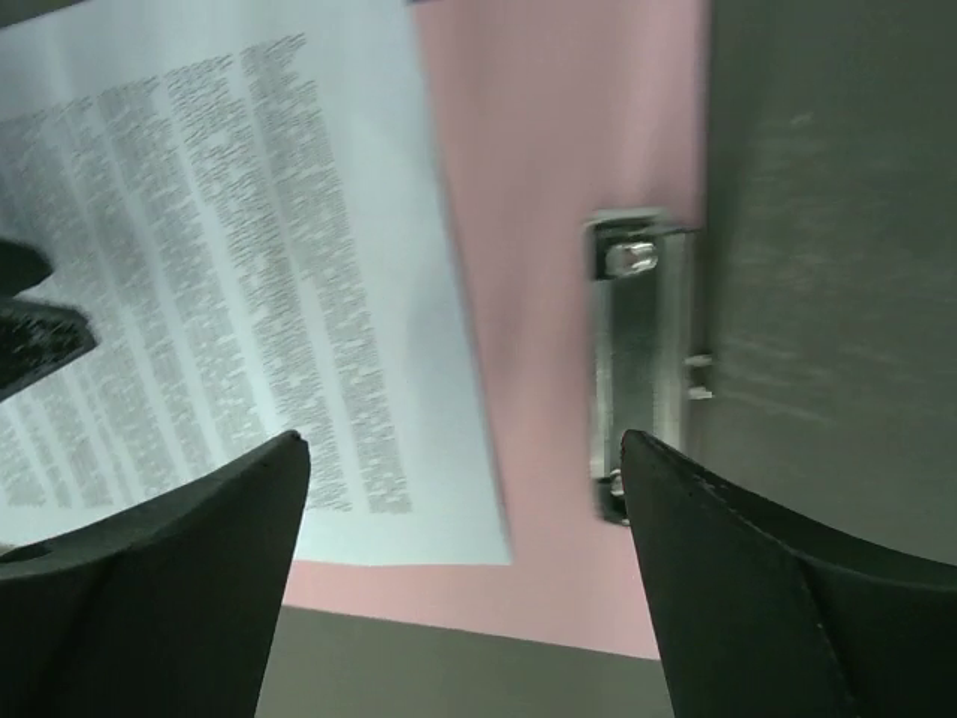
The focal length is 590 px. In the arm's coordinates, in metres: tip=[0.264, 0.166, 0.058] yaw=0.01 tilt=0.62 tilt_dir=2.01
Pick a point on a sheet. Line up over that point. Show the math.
Sheet: at (217, 163)
Where the gripper would land: (507, 381)
Error right in the image ≈ -0.100 m
Error up in the image ≈ 0.068 m
Image right, in the arm's axes = (cos(yaw), sin(yaw)) = (cos(0.01), sin(0.01)) = (1.000, 0.010)
Image up, in the arm's axes = (-sin(yaw), cos(yaw)) = (-0.010, 1.000)
Move = error right × image right + error up × image up = -0.100 × (1.000, 0.010) + 0.068 × (-0.010, 1.000) = (-0.101, 0.067) m
New position = tip + move = (0.264, 0.166) + (-0.101, 0.067) = (0.163, 0.233) m
Length of the move = √((-0.101)² + 0.067²) = 0.121 m
Lined up before moving (within 0.02 m)? 0.121 ≥ 0.02, so no
